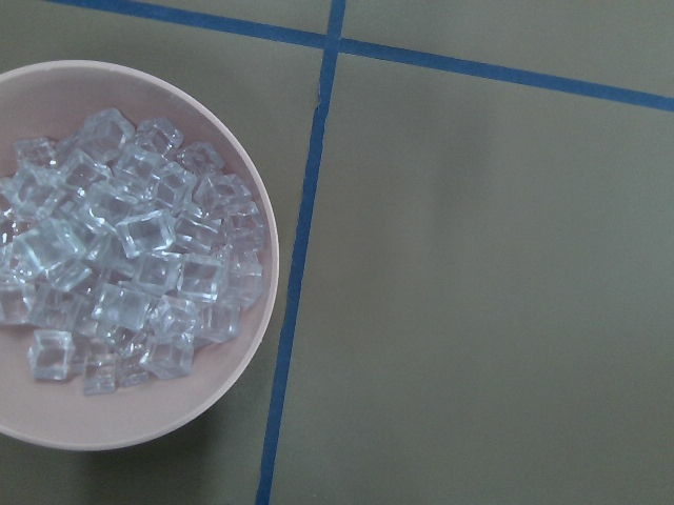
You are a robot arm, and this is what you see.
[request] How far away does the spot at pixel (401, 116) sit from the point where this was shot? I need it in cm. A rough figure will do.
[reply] 35
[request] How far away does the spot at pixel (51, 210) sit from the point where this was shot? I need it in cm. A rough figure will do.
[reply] 29
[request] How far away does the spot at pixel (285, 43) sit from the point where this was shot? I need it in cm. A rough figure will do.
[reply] 35
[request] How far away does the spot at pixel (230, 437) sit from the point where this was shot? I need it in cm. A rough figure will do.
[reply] 36
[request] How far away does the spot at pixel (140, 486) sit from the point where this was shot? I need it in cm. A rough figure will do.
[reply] 36
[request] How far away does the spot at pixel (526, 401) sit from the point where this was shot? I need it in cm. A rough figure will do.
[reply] 37
